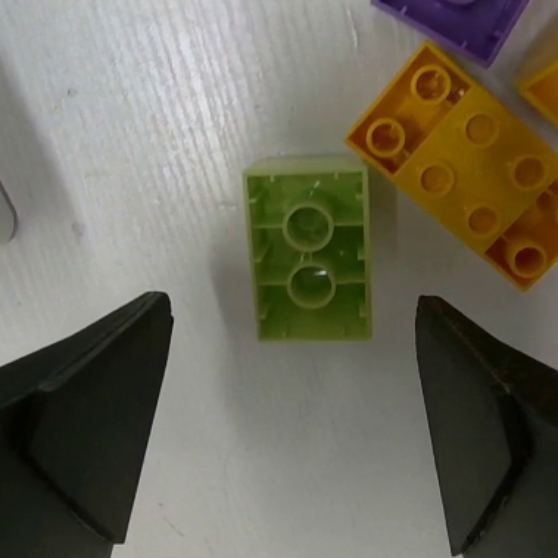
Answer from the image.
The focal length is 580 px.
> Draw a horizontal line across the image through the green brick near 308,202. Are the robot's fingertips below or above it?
below
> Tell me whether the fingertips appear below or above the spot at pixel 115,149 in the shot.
below
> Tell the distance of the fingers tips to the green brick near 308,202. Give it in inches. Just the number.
1.1
